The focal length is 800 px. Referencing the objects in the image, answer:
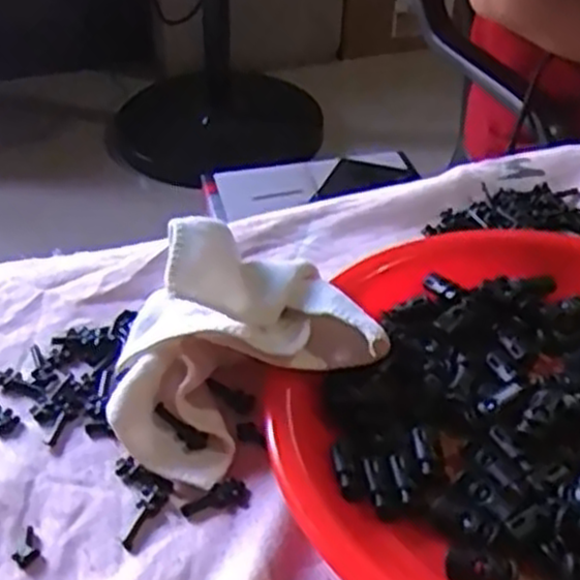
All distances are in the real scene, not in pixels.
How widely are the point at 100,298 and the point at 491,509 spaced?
23.3 cm

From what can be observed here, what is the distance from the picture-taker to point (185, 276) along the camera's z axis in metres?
0.360

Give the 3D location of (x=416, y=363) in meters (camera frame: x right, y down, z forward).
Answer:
(0.062, 0.036, 0.402)

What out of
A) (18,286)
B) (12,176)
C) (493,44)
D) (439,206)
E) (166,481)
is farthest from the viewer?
(12,176)

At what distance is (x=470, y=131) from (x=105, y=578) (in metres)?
0.629

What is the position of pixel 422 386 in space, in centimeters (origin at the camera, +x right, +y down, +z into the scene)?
(6.3, 4.6, 39.1)

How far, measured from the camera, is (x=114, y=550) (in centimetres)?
33.8

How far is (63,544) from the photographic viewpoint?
1.112 feet

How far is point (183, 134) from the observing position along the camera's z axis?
1474 mm

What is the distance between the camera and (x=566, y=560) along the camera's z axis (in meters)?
0.314

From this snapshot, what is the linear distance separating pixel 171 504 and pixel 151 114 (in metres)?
1.193

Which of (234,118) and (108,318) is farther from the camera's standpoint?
(234,118)

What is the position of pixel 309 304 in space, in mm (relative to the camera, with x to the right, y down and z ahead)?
(9, 7, 393)

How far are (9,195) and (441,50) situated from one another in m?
0.982

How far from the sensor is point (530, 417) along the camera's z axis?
366mm

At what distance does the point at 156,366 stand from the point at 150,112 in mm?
1153

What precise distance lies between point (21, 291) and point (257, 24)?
1.211 metres

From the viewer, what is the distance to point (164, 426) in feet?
1.238

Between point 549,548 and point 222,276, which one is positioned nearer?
point 549,548

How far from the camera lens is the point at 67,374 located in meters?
0.405

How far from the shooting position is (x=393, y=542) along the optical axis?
0.337m

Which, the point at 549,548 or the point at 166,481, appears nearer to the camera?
the point at 549,548

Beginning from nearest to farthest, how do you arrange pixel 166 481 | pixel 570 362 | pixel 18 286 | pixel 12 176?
pixel 166 481 < pixel 570 362 < pixel 18 286 < pixel 12 176
